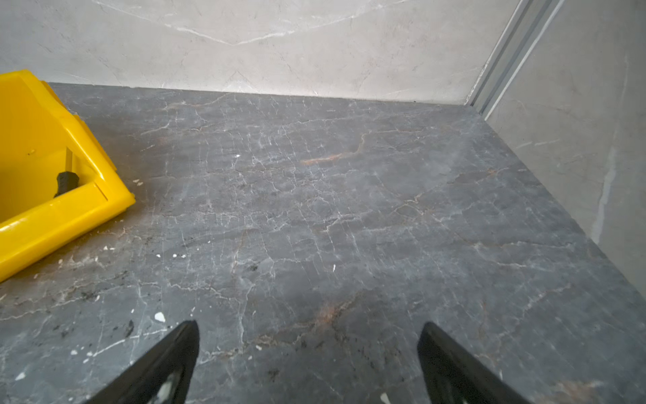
TCP lateral offset to the screwdriver handle @ x=66, y=182: Left: 9.0 inches
the bin @ x=52, y=216 fingertip range: 8.2 inches
the screwdriver handle @ x=66, y=182 forward offset from the gripper tips along the approach axis: 5.4 inches
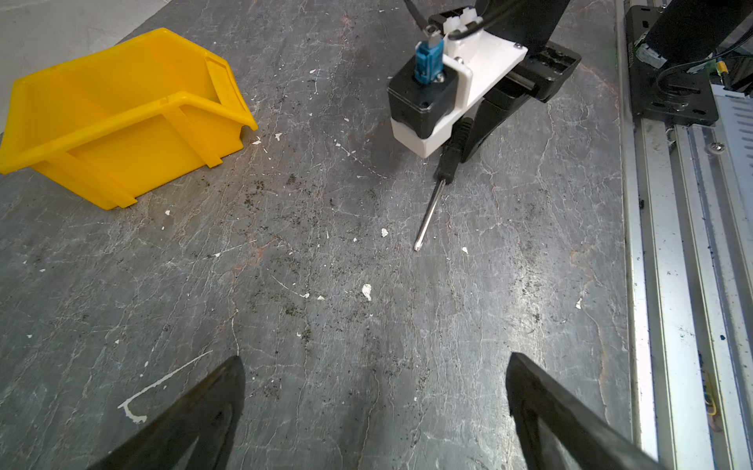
TCP lateral offset to the smooth yellow bin @ x=134, y=152: Left: 8.6 inches
the smooth yellow bin @ x=134, y=152 forward offset from the gripper tips along the approach axis: 7.3 inches
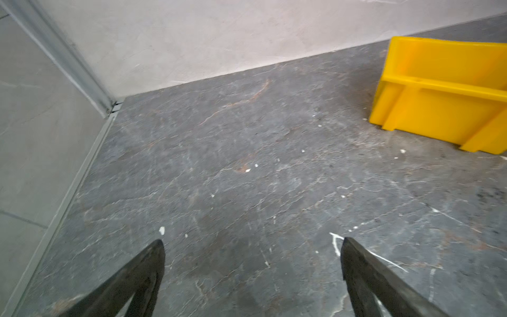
TCP lateral offset to the bin @ x=439, y=104: Right: 9.1 inches
the bin @ x=439, y=104 forward offset from the gripper tips along the approach axis: 6.1 inches
